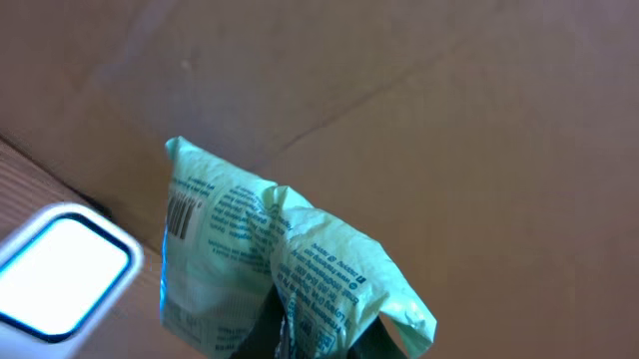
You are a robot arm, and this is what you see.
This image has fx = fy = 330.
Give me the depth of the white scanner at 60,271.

25.1 cm

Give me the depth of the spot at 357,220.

30.9 cm

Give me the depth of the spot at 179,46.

23.8 cm

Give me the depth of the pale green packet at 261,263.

9.3 cm

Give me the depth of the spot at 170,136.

29.4 cm

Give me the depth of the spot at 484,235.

29.0 cm

